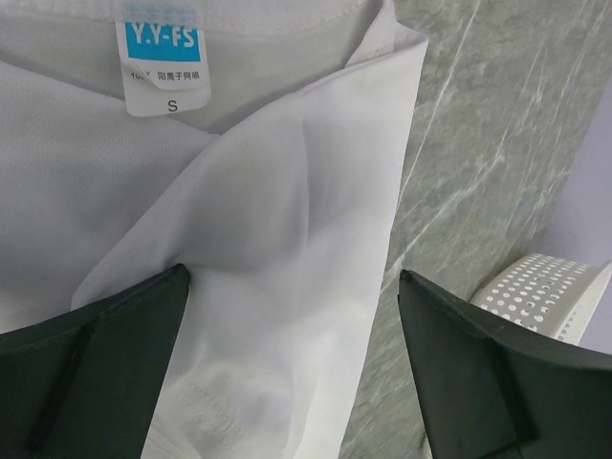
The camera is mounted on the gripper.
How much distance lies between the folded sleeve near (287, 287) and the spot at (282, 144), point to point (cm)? 6.8
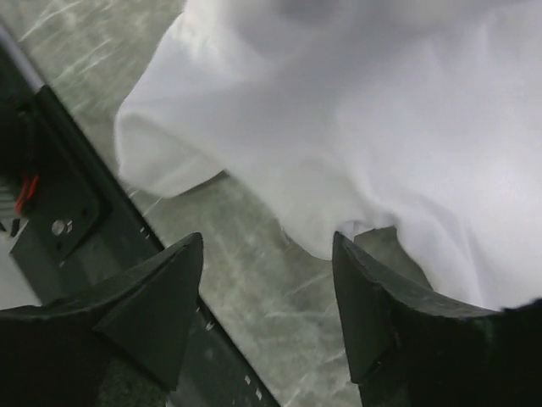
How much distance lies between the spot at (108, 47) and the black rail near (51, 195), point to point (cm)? 11.9
